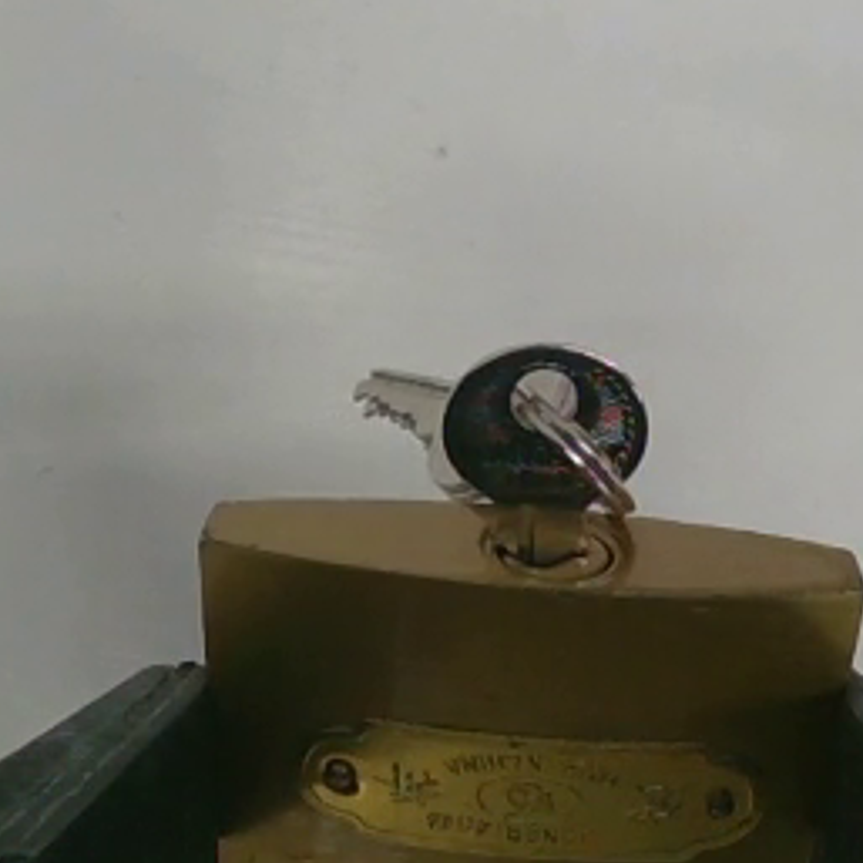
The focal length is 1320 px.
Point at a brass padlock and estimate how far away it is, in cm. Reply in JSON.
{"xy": [525, 733], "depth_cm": 13.4}
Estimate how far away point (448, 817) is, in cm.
13.7
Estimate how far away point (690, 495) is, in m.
0.371
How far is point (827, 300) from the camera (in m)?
0.392
